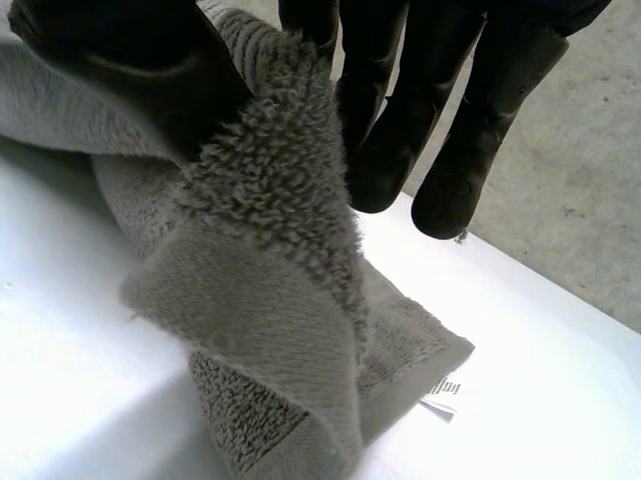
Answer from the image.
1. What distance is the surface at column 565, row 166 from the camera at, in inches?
23.3 inches
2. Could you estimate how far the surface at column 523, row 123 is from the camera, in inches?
23.8 inches
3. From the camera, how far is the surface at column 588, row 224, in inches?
23.4 inches
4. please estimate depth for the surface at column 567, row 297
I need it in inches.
23.4 inches
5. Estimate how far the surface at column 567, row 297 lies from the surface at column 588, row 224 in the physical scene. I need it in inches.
4.6 inches
